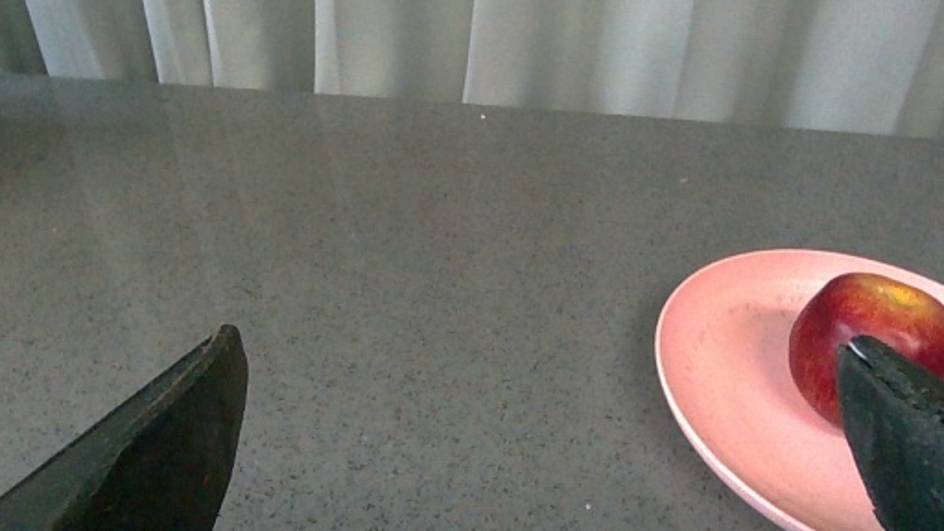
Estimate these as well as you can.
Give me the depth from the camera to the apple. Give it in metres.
0.368 m
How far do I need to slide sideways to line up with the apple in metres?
Right by 0.200 m
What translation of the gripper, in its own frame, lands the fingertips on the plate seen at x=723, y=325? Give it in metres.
Right by 0.150 m / down by 0.223 m / forward by 0.278 m
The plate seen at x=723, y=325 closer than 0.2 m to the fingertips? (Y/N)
N
